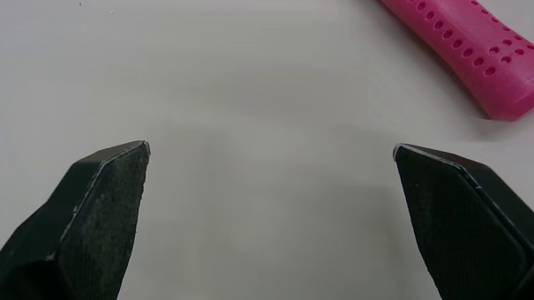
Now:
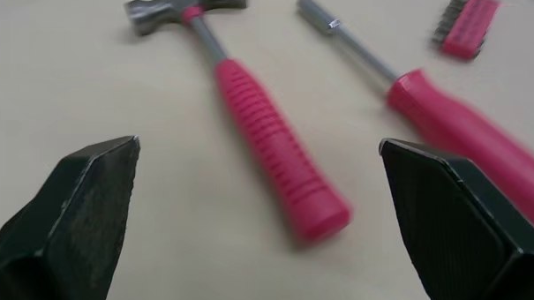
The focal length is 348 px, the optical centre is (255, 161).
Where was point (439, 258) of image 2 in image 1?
on the gripper
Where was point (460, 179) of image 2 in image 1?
on the gripper
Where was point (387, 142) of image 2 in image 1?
on the gripper
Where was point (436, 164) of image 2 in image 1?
on the gripper
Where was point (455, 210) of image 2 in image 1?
on the gripper
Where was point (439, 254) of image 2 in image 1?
on the gripper
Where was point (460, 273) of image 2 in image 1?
on the gripper
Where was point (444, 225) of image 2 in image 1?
on the gripper
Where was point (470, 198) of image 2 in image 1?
on the gripper
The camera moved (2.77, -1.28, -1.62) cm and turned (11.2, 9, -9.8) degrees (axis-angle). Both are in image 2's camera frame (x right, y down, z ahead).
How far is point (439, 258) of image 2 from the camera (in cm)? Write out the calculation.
Same point in image 1: it moves with the camera, so can't triangulate
Depth ~ 7.1 cm
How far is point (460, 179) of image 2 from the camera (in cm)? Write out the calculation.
Same point in image 1: it moves with the camera, so can't triangulate
Depth ~ 6.6 cm
